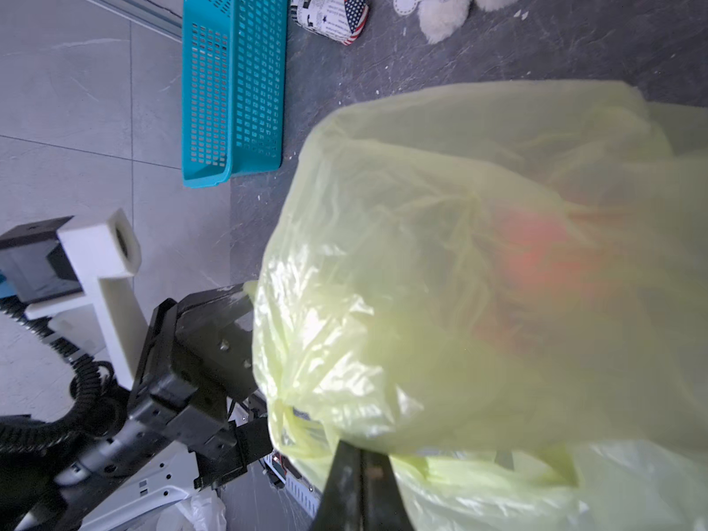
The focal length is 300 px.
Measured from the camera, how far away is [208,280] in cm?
77.7

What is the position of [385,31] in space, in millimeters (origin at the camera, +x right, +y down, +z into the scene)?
(39, -265, 360)

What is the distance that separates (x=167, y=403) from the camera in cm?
15.8

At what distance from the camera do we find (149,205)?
2.239ft

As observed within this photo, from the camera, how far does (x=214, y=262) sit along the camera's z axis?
2.572ft

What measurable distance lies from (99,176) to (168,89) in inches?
9.27

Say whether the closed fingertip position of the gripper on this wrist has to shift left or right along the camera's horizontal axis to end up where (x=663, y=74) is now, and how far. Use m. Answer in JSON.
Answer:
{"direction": "right", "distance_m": 0.202}

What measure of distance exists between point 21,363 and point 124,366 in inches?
25.47

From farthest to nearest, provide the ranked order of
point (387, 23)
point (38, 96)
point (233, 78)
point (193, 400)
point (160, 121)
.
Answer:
point (160, 121), point (38, 96), point (233, 78), point (387, 23), point (193, 400)

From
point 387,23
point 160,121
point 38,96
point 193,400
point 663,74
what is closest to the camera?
point 193,400

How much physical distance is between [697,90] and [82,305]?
0.369m

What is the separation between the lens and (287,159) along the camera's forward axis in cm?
52.8

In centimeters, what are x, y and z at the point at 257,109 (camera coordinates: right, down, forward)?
(-15.3, -23.2, 48.2)

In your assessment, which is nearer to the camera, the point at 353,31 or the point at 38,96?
the point at 353,31

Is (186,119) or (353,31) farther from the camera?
(186,119)

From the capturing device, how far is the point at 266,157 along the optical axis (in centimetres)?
51.0

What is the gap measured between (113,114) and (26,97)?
119 millimetres

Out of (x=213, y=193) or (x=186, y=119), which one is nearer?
(x=186, y=119)

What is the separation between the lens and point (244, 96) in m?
0.460

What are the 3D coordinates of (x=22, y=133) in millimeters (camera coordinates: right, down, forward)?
(-584, -217, 550)

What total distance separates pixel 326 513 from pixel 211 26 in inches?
31.56

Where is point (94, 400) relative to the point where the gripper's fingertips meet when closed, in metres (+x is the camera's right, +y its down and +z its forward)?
(-0.147, 0.019, 0.075)

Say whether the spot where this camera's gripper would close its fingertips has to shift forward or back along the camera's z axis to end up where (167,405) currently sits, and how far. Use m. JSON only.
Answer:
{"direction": "forward", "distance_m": 0.062}

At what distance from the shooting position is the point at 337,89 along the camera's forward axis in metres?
0.426

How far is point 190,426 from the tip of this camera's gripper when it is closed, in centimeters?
12.1

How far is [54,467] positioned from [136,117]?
2.288 feet

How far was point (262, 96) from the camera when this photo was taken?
0.484 meters
